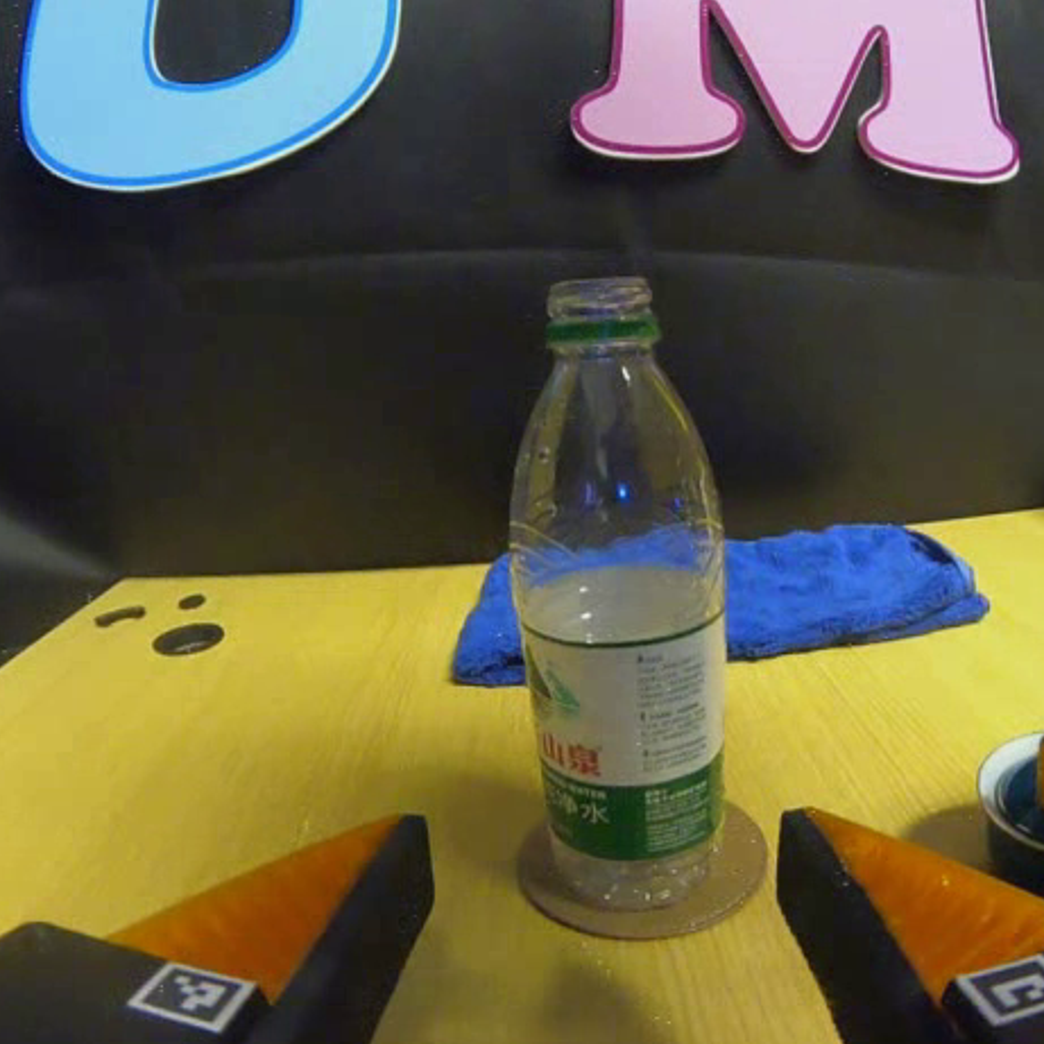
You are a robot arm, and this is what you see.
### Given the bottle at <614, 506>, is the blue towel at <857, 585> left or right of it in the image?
Right

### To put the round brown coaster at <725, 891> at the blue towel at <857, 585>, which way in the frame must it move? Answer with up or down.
Up

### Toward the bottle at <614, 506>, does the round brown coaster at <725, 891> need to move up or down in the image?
Up

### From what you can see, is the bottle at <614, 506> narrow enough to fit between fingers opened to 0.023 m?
No

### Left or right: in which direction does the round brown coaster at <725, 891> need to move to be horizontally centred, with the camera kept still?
Left

